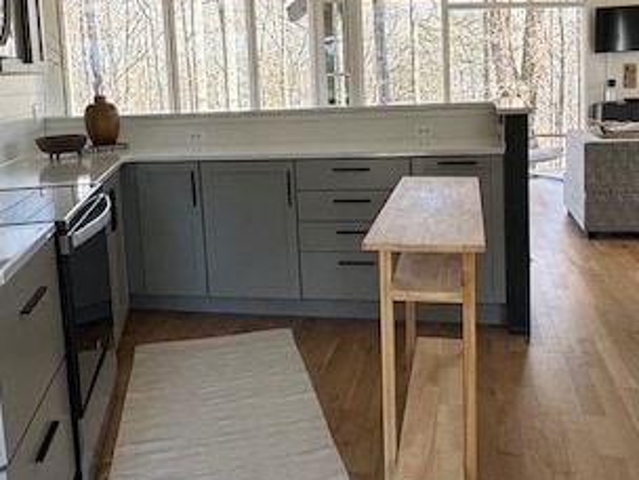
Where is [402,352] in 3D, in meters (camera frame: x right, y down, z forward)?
(0.40, 0.52, 3.25)

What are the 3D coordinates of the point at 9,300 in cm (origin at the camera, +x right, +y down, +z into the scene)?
(-71, 13, 157)

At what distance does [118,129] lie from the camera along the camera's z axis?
3.80 metres

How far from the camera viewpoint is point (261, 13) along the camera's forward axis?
22.4 feet

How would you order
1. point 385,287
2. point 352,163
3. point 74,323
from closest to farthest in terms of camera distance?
1. point 385,287
2. point 74,323
3. point 352,163

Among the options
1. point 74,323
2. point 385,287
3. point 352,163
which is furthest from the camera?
point 352,163

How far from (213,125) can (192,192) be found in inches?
24.0

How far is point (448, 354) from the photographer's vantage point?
2.56 meters

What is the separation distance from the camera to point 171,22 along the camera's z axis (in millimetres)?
5656

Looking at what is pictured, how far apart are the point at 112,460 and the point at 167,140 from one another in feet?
6.86

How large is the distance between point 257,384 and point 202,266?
0.94m

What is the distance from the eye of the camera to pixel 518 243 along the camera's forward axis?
10.6ft

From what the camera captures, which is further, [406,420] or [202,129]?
[202,129]

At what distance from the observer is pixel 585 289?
3.90 metres

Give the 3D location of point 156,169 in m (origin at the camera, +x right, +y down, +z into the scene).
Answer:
(-0.87, -0.39, 3.52)

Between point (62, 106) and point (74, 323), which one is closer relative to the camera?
point (74, 323)

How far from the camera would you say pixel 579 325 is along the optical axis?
341cm

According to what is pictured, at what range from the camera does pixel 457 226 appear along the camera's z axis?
6.10 feet

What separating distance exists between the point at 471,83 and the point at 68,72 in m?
5.54

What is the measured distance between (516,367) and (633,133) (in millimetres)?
2668

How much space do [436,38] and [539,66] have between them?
4.71 ft

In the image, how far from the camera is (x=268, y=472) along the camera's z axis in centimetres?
229

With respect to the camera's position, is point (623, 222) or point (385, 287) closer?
point (385, 287)
